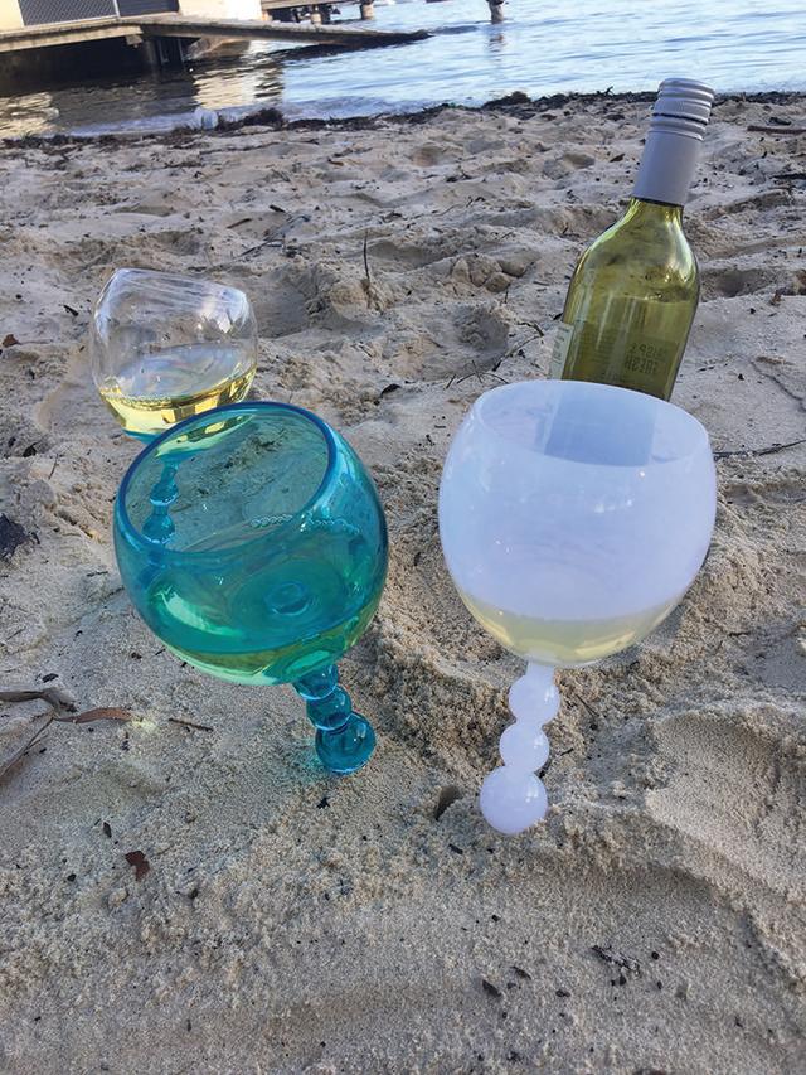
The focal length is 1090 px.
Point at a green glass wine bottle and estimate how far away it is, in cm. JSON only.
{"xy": [640, 265], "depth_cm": 57.1}
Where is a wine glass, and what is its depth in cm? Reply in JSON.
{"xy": [568, 543], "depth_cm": 34.5}
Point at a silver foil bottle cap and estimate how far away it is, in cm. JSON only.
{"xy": [674, 140], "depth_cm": 47.3}
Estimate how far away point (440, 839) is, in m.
0.45
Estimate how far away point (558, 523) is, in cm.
34.2
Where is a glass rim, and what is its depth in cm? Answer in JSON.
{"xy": [601, 391], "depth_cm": 40.0}
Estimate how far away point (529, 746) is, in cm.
42.3
